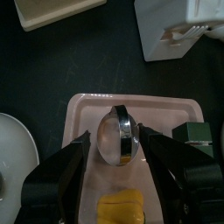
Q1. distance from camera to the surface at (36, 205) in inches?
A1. About 2.7 in.

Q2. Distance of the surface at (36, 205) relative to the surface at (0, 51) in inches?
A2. About 9.2 in.

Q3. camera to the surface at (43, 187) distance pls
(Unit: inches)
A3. About 2.7 in.

